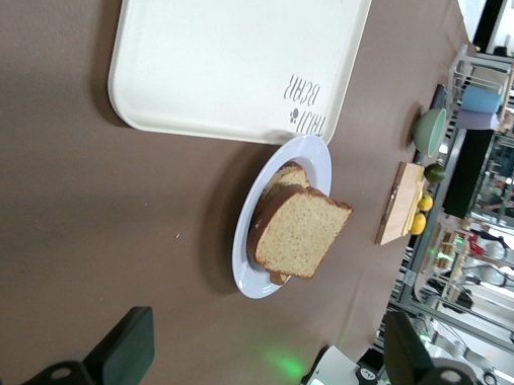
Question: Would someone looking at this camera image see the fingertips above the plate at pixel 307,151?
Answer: no

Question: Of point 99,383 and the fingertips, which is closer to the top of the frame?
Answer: the fingertips

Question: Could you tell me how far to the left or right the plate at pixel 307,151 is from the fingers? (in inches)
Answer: 1.1 in right

